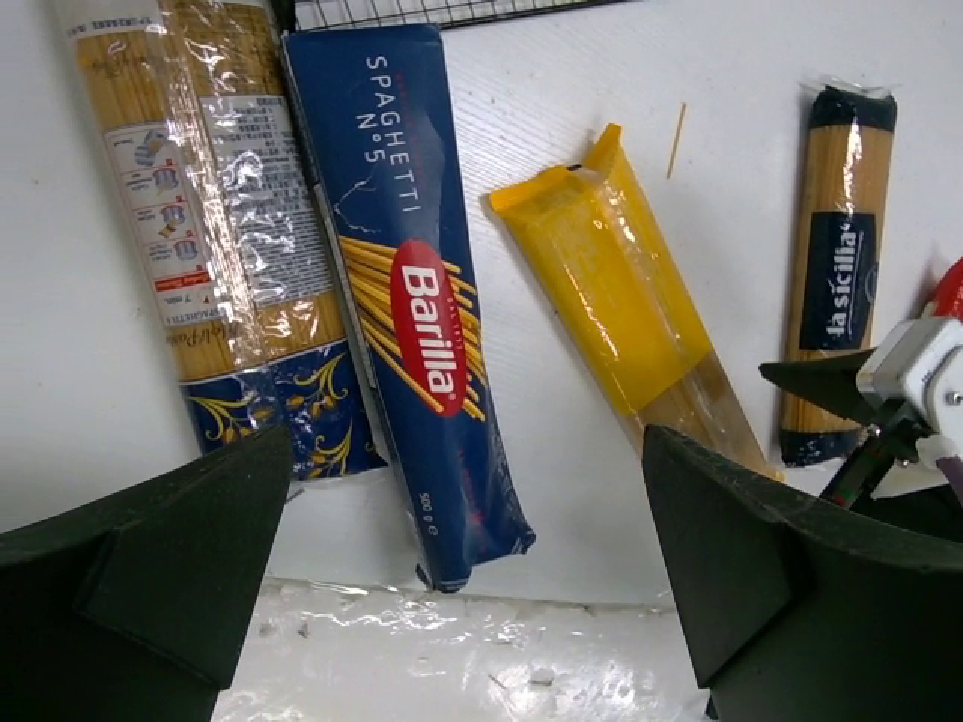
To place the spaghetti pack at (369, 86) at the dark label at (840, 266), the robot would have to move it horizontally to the right in the image.
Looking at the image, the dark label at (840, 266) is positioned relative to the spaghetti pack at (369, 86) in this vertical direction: down.
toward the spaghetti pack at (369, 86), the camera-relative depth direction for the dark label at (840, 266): closer
